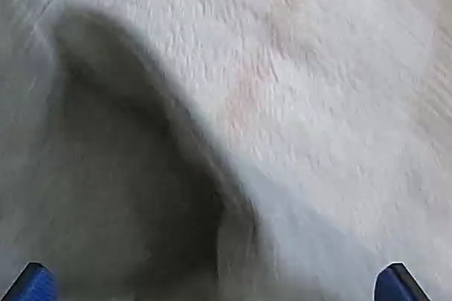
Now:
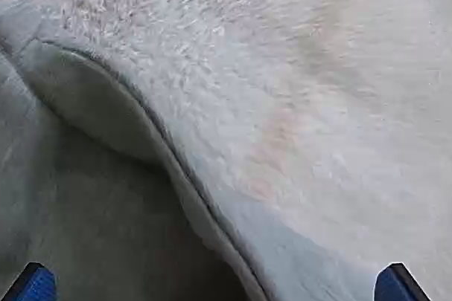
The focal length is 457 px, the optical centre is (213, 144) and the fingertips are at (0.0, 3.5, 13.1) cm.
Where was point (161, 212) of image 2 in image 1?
[153, 150]
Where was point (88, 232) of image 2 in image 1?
[86, 167]
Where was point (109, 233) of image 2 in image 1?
[103, 169]
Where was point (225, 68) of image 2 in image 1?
[201, 38]
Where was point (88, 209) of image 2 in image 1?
[87, 147]
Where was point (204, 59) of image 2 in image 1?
[184, 31]
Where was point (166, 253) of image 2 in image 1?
[151, 188]
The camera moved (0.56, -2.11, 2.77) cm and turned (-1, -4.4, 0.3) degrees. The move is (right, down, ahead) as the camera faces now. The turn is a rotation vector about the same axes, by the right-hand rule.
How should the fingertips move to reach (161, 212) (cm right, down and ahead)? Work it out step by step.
Same point in image 1: (153, 150)
Lens distortion: small
Corrected for the turn = (153, 150) rotated by (1, 4.4, -0.3) degrees = (188, 142)
Shift in y = 142 - 212 = -70 px
Pixels from centre = 142 - 144 = -2 px
Depth = (focal length · move down - pixels from centre · move ahead) / shift = (457 · (-2.11) - (-2) · 2.77) / (-70) = (-964.27 - (-5.54)) / (-70) = -958.73 / (-70) = 13.7 cm
Right of the camera = (x - centre x) · depth / focal length = (161 - 213) · 13.7 / 457 = -1.6 cm
Down from the camera = (y - centre y) · depth / focal length = (212 - 144) · 13.7 / 457 = 2.0 cm
From the fingertips = (right, down, depth) - fingertips = (-1.6, 2.0, 13.7) - (0.0, 3.5, 13.1) = (-1.6, -1.5, 0.6) cm
Is that point where the fingertips would close? maybe
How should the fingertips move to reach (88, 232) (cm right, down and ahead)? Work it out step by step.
Same point in image 1: (86, 167)
Lens distortion: small
Corrected for the turn = (86, 167) rotated by (1, 4.4, -0.3) degrees = (123, 159)
Shift in y = 159 - 232 = -73 px
Pixels from centre = 159 - 144 = 15 px
Depth = (focal length · move down - pixels from centre · move ahead) / shift = (457 · (-2.11) - 15 · 2.77) / (-73) = (-964.27 - 41.55) / (-73) = -1005.82 / (-73) = 13.8 cm
Right of the camera ≈ -3.9 cm
Down from the camera ≈ 2.8 cm
From the fingertips = (right, down, depth) - fingertips = (-3.9, 2.8, 13.8) - (0.0, 3.5, 13.1) = (-3.9, -0.7, 0.7) cm
Is that point where the fingertips would close? maybe
